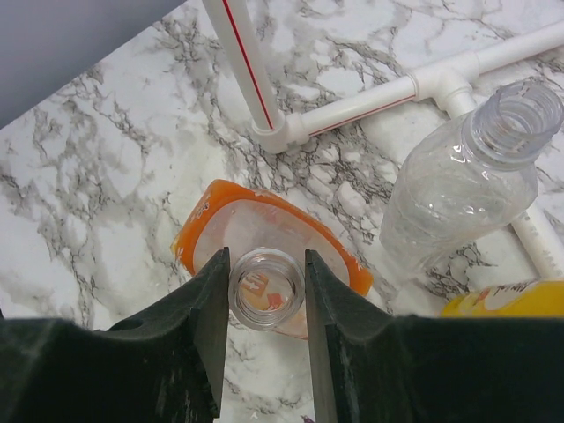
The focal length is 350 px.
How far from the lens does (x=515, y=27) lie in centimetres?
38.5

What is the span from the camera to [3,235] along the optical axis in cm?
40.4

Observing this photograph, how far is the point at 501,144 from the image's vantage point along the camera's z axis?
135 mm

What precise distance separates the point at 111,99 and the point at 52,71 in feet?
0.382

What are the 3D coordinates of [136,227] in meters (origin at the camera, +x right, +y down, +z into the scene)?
(-0.163, 0.015, 0.377)

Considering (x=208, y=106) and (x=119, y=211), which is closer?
(x=119, y=211)

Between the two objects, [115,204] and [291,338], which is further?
[115,204]

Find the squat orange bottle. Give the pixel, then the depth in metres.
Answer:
[220,212], 0.178 metres

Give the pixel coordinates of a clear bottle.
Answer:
(458, 189)

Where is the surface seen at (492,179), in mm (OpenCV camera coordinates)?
(92, -15, 152)

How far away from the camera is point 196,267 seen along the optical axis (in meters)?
0.177

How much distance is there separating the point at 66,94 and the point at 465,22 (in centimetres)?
51.7

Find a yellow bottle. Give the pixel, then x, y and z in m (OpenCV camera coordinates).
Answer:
(511, 299), at (0.122, 0.046, 0.183)

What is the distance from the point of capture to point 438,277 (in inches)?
12.18

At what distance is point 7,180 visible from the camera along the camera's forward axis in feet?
1.417

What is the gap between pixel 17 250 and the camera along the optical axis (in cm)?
39.4

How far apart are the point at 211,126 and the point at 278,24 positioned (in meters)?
0.167

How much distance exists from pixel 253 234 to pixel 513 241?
10.19 inches

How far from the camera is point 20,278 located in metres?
0.380

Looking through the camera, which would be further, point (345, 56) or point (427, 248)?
point (345, 56)
